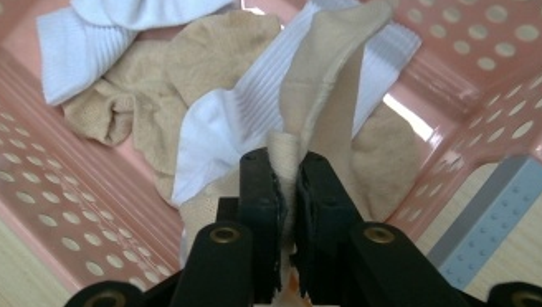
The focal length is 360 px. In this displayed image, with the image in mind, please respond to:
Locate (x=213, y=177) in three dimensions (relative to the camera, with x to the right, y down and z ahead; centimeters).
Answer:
(-3.1, 1.3, 19.1)

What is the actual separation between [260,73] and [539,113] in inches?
4.84

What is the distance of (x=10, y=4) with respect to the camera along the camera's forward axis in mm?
223

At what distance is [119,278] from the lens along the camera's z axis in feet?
0.488

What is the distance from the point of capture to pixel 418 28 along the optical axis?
205 millimetres

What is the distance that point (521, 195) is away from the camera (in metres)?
0.125

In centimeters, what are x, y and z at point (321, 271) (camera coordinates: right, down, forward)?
(1.1, 2.6, 7.8)

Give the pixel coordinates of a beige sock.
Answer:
(329, 66)

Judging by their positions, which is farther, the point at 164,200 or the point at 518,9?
the point at 164,200

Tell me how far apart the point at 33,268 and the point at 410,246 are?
23.3cm

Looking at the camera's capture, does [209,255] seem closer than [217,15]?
Yes

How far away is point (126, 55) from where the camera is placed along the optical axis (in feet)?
0.732

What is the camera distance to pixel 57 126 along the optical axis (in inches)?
8.78

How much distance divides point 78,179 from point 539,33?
242 millimetres

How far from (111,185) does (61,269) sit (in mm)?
92

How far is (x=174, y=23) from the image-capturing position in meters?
0.217

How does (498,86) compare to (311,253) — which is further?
(498,86)

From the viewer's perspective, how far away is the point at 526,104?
15.4cm
